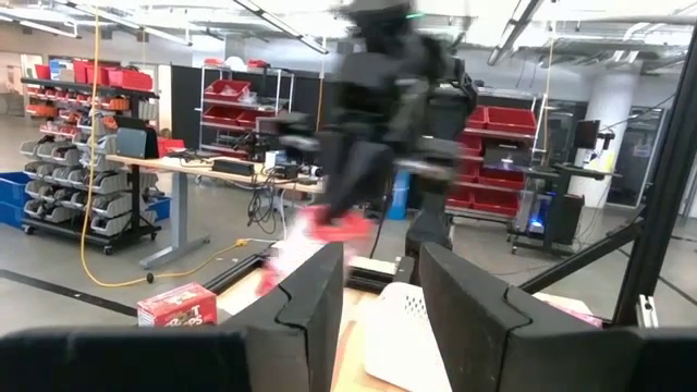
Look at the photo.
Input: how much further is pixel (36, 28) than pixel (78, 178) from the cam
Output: Pixel (36, 28) is farther by 1.82 m.
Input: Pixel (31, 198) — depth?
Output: 2.86 m.
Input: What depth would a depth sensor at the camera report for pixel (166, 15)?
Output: That's 4.82 m.
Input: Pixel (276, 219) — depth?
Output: Approximately 3.67 m.
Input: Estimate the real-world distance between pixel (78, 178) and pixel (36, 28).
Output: Close to 3.34 m.
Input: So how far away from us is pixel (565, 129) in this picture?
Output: The depth is 4.16 m.
